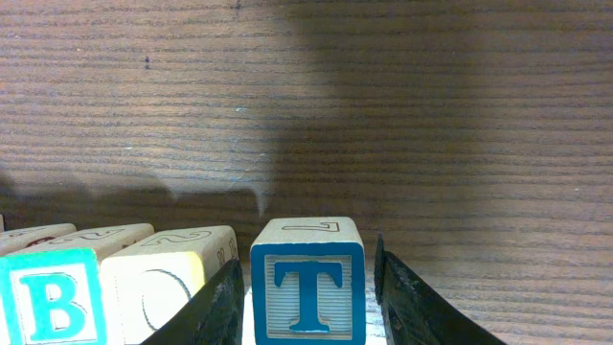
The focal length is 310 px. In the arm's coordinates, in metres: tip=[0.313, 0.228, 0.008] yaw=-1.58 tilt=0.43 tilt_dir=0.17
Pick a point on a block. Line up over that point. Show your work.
Block: at (307, 249)
Where the gripper would land: (302, 285)
Error right in the picture ≈ 0.002 m
Error up in the picture ≈ 0.015 m
Picture right, in the arm's axes = (cos(yaw), sin(yaw)) = (cos(-1.58), sin(-1.58)) = (-0.009, -1.000)
Picture up, in the arm's axes = (-sin(yaw), cos(yaw)) = (1.000, -0.009)
Move = error right × picture right + error up × picture up = 0.002 × (-0.009, -1.000) + 0.015 × (1.000, -0.009) = (0.015, -0.002) m
Goal = tip + move = (0.313, 0.228) + (0.015, -0.002) = (0.328, 0.226) m
Distance to move = √(0.015² + (-0.002)²) = 0.015 m
Lined up already (within 0.02 m)? 0.015 < 0.02, so yes
